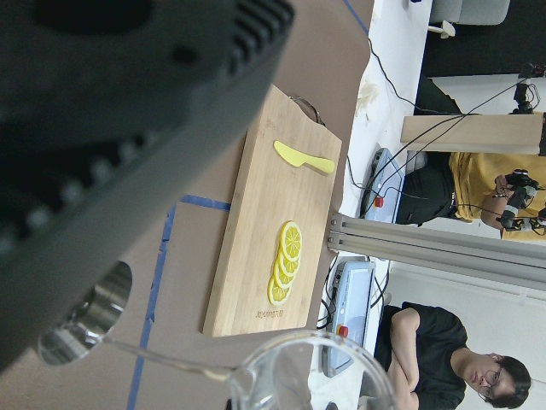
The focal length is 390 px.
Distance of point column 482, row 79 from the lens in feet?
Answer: 7.9 feet
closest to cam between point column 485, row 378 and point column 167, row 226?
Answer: point column 167, row 226
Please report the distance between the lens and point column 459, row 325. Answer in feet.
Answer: 5.7 feet
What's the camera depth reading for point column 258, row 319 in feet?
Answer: 1.8 feet
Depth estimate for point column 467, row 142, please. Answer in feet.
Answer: 4.0 feet
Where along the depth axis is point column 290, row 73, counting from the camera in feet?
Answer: 1.9 feet
